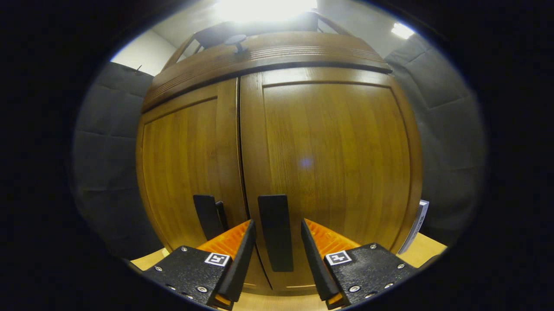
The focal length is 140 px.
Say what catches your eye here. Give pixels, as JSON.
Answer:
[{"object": "white card", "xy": [416, 226]}]

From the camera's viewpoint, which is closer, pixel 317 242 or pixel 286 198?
pixel 317 242

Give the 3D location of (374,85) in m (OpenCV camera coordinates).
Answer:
(0.152, -0.131, 0.149)

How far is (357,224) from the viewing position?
154mm

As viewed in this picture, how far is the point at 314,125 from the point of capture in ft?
0.53

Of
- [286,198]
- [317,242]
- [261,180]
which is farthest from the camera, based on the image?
[261,180]

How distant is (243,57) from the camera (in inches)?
6.73

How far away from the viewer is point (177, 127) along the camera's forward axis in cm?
18.7

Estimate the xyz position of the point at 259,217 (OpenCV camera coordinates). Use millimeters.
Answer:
(-23, 88, 165)

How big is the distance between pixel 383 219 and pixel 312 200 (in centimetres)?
13.0

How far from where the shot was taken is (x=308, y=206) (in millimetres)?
161

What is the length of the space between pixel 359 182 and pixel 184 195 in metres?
0.26

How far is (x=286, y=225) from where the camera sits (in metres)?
0.13

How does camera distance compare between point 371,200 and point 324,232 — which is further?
point 371,200

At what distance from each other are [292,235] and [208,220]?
0.367 feet

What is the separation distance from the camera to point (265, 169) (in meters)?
0.17

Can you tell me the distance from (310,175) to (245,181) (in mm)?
80

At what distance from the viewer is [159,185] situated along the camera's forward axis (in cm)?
19.2
